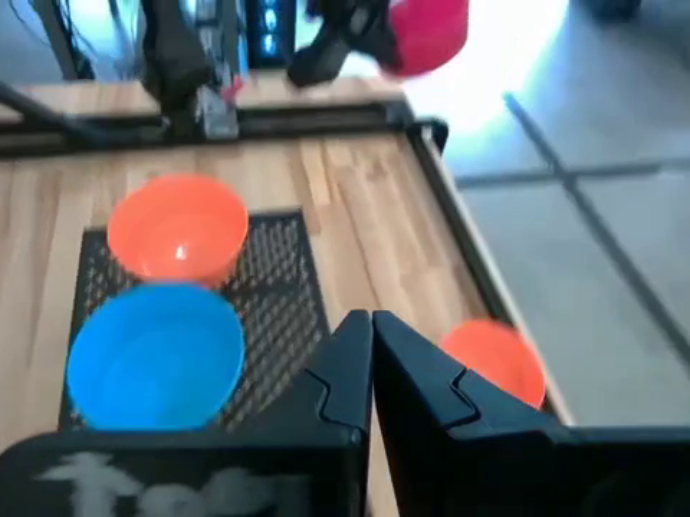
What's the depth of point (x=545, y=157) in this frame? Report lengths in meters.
Around 2.184 m.

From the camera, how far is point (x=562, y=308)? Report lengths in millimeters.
It's roughly 1650 mm from the lens.

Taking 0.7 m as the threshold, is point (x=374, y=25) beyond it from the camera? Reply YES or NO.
NO

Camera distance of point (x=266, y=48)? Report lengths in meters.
It's about 2.328 m away.

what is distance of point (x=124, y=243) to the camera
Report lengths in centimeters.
Looks like 39.7 cm.

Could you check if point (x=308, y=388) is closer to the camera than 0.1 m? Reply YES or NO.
YES

